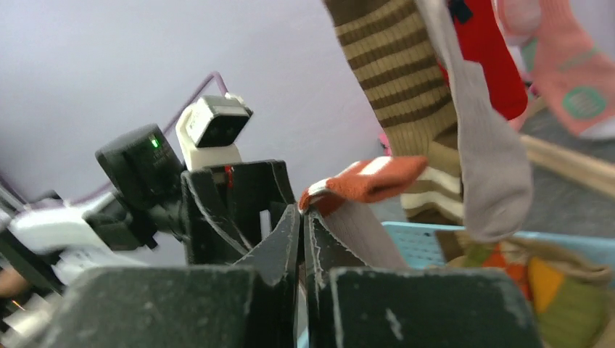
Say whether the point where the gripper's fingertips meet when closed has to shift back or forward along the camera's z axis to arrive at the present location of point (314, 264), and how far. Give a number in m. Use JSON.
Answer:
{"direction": "back", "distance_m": 0.069}

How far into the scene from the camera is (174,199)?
30.1cm

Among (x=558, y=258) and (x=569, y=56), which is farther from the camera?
(x=569, y=56)

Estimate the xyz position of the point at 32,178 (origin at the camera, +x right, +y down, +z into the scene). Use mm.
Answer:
(-564, 7, 642)

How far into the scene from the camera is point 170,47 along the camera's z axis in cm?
64.4

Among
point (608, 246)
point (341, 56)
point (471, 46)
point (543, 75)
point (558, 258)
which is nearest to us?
point (608, 246)

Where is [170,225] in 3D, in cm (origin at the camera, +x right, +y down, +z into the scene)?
(-13.0, 4.8, 29.9)

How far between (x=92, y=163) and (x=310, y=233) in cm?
72.5

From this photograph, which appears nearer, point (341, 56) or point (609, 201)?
point (609, 201)

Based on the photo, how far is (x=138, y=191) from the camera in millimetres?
305

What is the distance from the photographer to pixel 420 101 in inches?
11.87

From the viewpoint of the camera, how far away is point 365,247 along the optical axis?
18.2 cm

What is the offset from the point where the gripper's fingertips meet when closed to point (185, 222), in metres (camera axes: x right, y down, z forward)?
(-0.091, 0.019, 0.090)

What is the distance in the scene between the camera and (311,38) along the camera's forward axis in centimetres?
72.2

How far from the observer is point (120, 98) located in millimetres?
645

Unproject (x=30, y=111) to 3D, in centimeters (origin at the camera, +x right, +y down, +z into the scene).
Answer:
(-53.8, -12.5, 60.6)

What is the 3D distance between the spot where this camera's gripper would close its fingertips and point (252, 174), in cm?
15.1

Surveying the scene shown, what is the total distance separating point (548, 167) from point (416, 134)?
0.294 meters

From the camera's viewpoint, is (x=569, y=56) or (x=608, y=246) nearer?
(x=608, y=246)

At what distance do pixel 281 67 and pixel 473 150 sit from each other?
1.815 feet

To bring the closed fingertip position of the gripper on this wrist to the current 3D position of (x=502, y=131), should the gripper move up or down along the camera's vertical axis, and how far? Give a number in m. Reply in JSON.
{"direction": "up", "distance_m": 0.055}

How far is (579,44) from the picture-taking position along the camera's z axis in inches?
16.97

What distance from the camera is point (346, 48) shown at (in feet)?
0.953

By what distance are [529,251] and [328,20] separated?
2.053 feet

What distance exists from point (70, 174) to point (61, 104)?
14.7cm

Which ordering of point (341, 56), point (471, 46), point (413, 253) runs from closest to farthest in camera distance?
point (471, 46) < point (413, 253) < point (341, 56)

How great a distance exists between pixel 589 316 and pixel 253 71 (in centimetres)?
66.9
